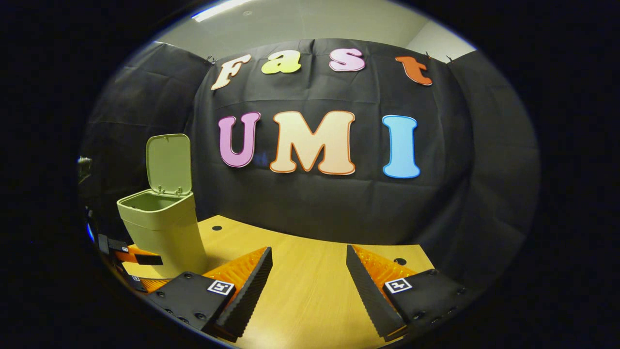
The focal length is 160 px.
> Give me the range from the camera to the spot at pixel (441, 165).
494 mm
> Farther one, the spot at pixel (313, 245) or the spot at pixel (229, 84)?
The spot at pixel (229, 84)
> what is distance of the spot at pixel (218, 91) to the camera
703 mm
> Which is closer: the spot at pixel (367, 66), the spot at pixel (367, 286)?
The spot at pixel (367, 286)
> Report the depth value at the spot at pixel (233, 214).
743 mm
